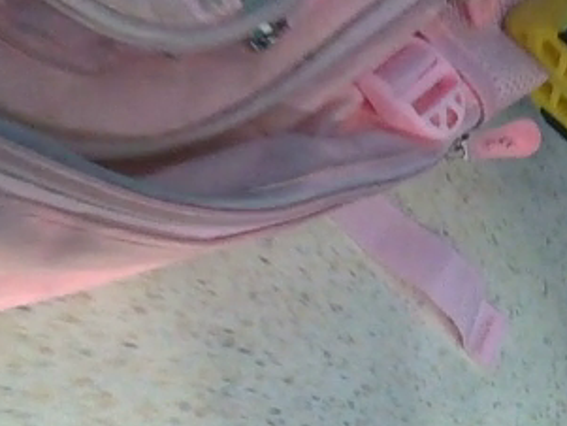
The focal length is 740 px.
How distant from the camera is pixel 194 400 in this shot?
0.220 meters

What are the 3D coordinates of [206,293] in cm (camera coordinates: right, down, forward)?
(-2.3, 2.5, 22.7)

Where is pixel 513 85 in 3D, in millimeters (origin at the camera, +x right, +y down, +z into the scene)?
(86, -47, 271)

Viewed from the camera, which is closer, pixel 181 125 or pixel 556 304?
pixel 181 125

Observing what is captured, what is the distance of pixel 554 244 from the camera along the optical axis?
36.1cm

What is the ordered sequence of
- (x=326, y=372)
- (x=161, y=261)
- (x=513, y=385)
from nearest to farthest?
(x=161, y=261) < (x=326, y=372) < (x=513, y=385)

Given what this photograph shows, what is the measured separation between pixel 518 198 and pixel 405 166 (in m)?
0.130

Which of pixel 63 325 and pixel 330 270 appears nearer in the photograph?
pixel 63 325

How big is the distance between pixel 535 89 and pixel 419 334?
0.362 ft

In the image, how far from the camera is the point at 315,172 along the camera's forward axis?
21.3cm

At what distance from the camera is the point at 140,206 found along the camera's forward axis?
0.165 meters

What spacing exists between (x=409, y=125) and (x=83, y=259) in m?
0.119

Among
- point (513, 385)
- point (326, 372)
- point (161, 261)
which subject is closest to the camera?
point (161, 261)

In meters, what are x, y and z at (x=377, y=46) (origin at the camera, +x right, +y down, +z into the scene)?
(0.030, -0.053, 0.236)

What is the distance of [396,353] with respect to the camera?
0.278 meters

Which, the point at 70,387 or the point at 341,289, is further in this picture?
the point at 341,289

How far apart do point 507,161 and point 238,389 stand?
18.3 cm

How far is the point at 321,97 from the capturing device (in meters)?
0.228

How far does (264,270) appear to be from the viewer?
243 millimetres

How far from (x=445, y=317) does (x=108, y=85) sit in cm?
17.8

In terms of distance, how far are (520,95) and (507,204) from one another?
3.01 inches

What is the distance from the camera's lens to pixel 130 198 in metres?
0.163

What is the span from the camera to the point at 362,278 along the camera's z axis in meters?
0.271
